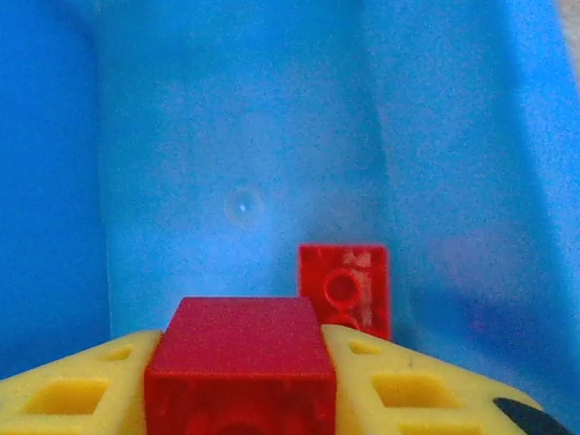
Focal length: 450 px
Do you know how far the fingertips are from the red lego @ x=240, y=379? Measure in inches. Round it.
about 1 in
